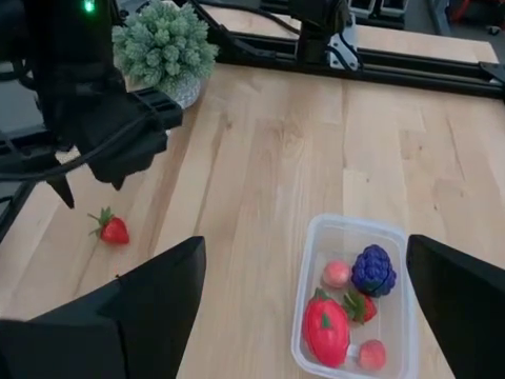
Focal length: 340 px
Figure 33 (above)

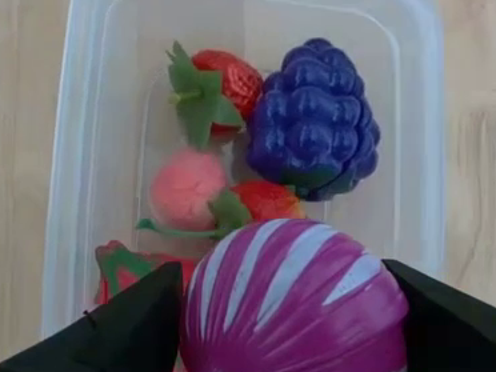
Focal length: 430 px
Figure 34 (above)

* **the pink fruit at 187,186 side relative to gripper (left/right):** Left.
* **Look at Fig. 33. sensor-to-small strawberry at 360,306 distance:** 36.4 cm.
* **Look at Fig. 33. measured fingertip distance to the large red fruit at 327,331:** 25.7 cm.
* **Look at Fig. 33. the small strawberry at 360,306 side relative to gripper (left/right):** Right.
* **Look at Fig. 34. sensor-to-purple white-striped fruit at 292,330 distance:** 7.9 cm.
